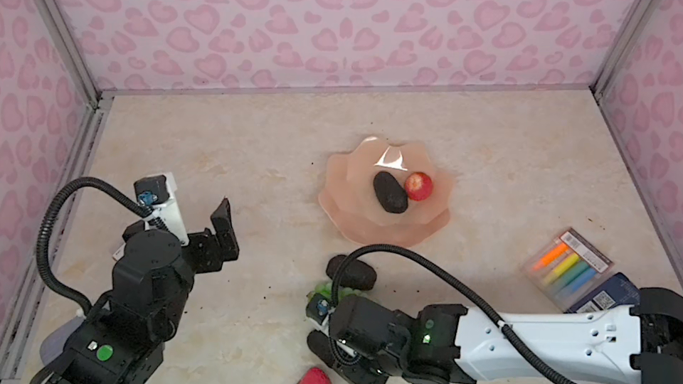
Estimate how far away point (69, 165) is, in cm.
116.9
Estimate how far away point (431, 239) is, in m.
0.94
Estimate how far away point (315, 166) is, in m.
1.10
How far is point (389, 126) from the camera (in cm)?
117.3
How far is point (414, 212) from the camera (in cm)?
101.1
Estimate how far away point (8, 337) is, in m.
0.93
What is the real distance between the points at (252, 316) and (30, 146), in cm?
55.3
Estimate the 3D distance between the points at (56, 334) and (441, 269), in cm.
63.5
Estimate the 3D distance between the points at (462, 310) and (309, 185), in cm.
52.4
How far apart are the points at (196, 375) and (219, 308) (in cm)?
11.2
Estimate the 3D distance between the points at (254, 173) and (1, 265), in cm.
47.9
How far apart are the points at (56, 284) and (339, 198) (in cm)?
58.2
